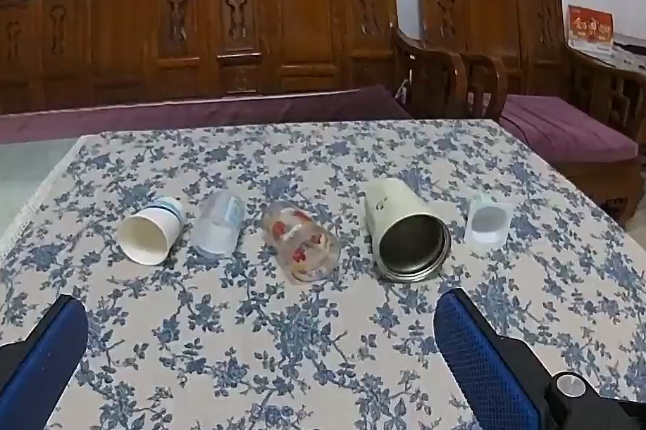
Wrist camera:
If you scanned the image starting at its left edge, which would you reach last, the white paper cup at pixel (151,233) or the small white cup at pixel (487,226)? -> the small white cup
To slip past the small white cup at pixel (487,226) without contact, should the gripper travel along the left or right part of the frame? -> left
